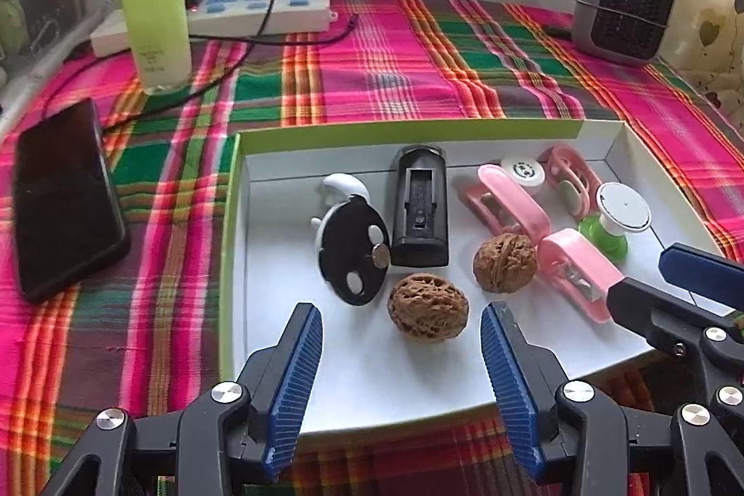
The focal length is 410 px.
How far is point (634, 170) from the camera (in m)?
0.24
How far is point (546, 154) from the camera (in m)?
0.25
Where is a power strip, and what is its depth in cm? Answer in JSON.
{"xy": [302, 9], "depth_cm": 34.4}
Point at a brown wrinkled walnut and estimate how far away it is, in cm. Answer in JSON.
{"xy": [428, 307], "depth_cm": 14.9}
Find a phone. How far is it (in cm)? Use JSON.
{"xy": [69, 226], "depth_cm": 17.2}
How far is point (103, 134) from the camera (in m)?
0.23
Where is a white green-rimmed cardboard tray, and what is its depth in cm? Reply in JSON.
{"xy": [380, 379], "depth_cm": 15.4}
